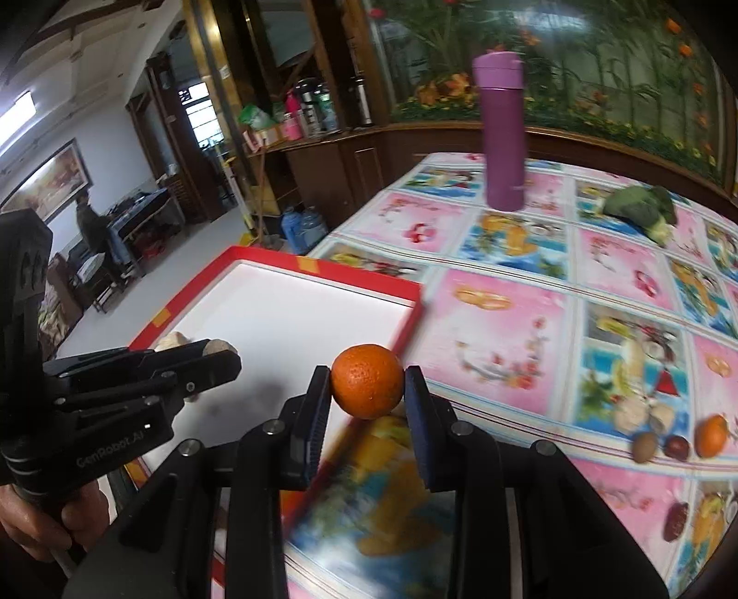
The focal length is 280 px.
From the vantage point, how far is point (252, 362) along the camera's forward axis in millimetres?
230

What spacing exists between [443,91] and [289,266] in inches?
48.39

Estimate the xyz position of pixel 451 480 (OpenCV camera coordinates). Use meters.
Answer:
(0.024, 0.049, 0.065)

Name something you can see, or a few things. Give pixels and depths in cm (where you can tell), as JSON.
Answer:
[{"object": "person", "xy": [92, 226]}, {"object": "picture-printed cloth", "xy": [508, 323], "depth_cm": 21.7}, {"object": "tan fruit", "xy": [645, 446]}, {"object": "green vegetable", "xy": [644, 210]}, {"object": "purple bottle", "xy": [502, 129], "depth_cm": 27.8}]

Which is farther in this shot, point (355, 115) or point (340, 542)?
point (355, 115)

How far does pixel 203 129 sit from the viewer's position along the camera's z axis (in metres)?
3.662

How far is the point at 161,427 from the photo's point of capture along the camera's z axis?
79 mm

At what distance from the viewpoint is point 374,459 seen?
0.163m

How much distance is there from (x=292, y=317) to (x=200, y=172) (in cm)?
370.7

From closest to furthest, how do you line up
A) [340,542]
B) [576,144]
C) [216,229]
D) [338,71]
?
[340,542]
[576,144]
[338,71]
[216,229]

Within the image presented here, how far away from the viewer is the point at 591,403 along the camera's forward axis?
0.474ft

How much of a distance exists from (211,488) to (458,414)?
156mm

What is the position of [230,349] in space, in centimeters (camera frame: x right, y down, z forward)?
(-8.1, 2.7, 15.6)

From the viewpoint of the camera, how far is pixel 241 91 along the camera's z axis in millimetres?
1416

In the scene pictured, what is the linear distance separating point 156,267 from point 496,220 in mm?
3512

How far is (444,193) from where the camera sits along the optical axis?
16.50 inches

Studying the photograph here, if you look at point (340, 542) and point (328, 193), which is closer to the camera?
point (340, 542)

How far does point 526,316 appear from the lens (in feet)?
0.712
